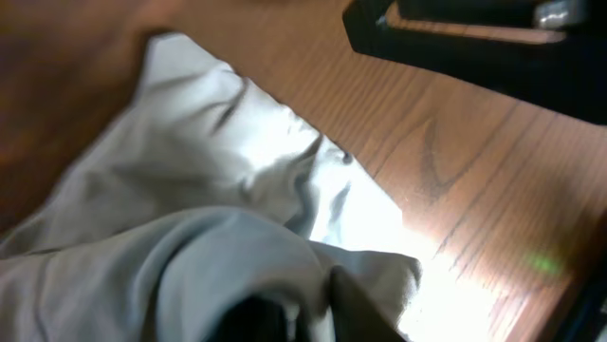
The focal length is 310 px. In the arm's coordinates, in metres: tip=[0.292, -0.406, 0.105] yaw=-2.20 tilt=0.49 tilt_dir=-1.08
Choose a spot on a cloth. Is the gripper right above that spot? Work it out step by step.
Cloth: at (256, 194)
Spot straight below the gripper: (266, 219)
Error right in the image ≈ -0.006 m
Error up in the image ≈ 0.015 m
Image right, in the arm's axes = (cos(yaw), sin(yaw)) = (cos(-2.20), sin(-2.20)) = (-0.589, -0.808)
Image up, in the arm's axes = (-sin(yaw), cos(yaw)) = (0.808, -0.589)
Move = error right · image right + error up · image up = -0.006 · (-0.589, -0.808) + 0.015 · (0.808, -0.589) = (0.016, -0.004) m
Target = tip + move = (0.292, -0.406) + (0.016, -0.004) = (0.308, -0.410) m
Distance to move = √(0.016² + (-0.004)²) = 0.016 m
Lined up (within 0.02 m)? 0.016 < 0.02, so yes
